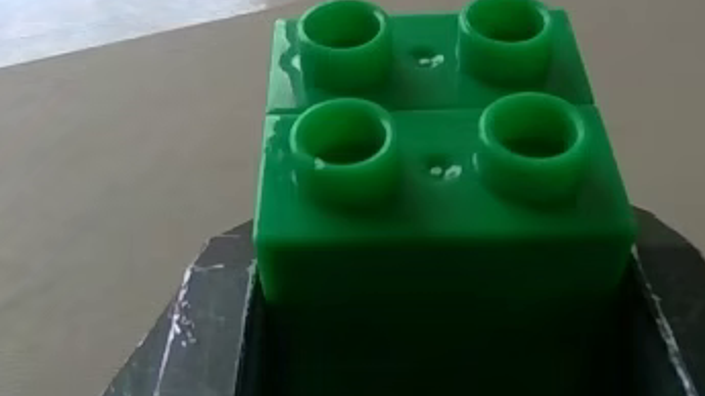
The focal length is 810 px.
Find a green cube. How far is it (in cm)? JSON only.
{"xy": [444, 227], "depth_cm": 6.9}
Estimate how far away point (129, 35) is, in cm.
14.2
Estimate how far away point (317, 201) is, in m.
0.071
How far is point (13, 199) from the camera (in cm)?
11.7
